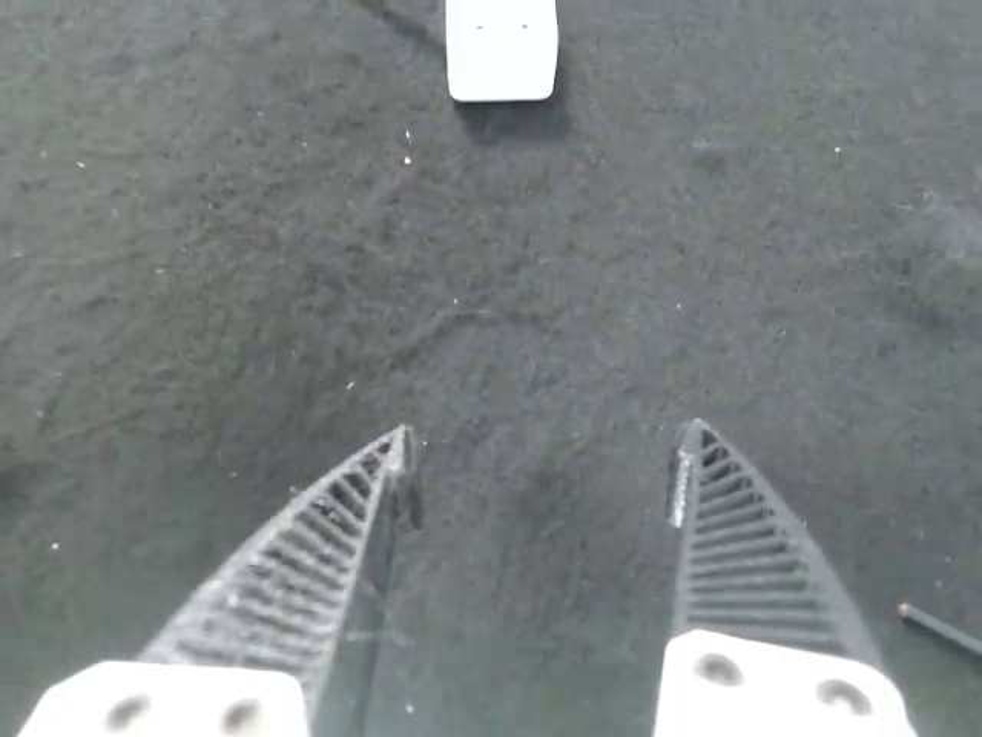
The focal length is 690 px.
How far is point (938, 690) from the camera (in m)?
0.152
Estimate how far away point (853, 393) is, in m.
0.174
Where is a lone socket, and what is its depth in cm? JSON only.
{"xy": [500, 46], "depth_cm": 18.8}
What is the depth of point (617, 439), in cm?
17.1
